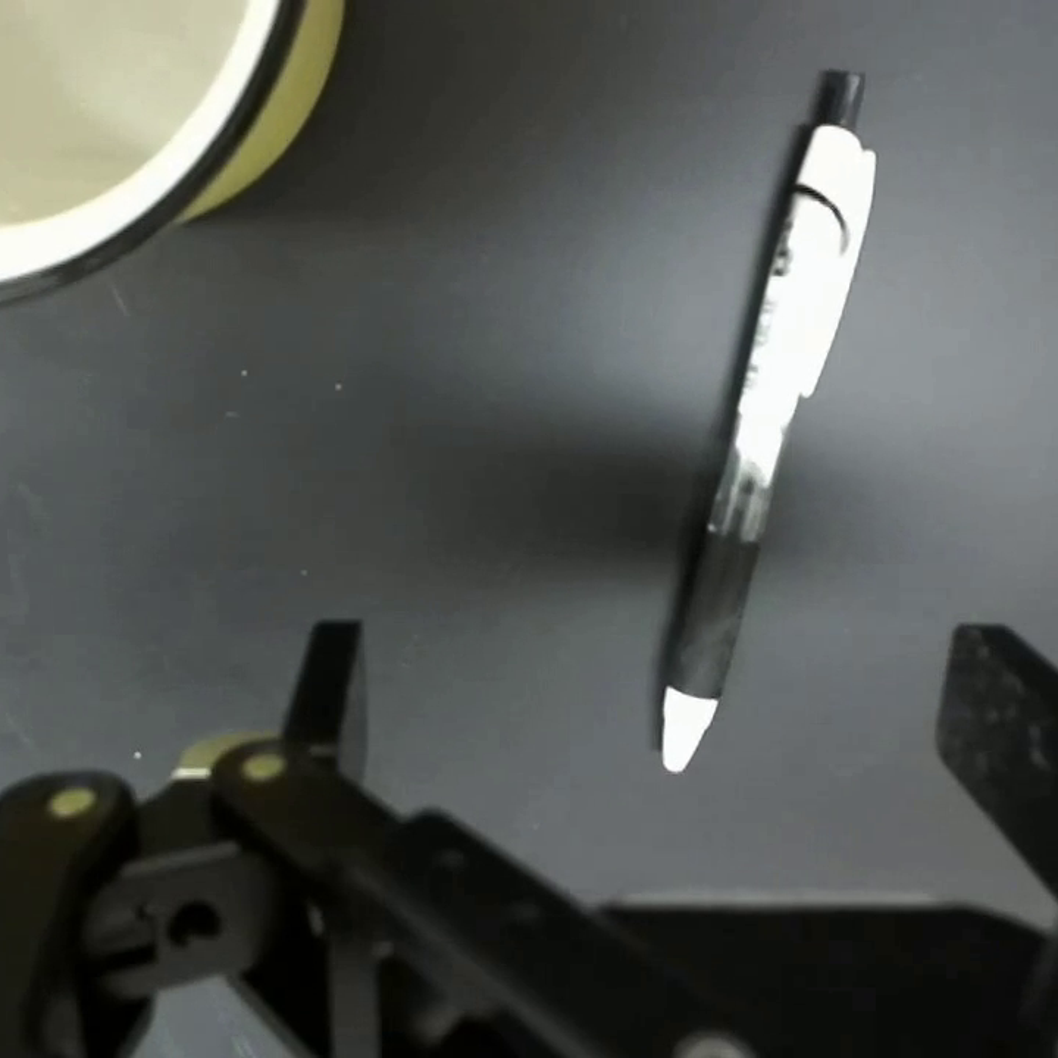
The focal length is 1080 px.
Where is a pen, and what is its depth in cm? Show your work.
Pixel: (766, 419)
Edge pixels: (662, 762), (862, 96)
Span in pixels = √((862 - 662)² + (762 - 96)²) = 695 px
Actual span ≈ 14.1 cm
Distance from the camera = focal length · actual span / span in pixels = 1080 · 14.1 / 695 = 21.9 cm
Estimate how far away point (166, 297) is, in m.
0.209
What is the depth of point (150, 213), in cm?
11.9
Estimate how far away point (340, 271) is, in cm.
20.8
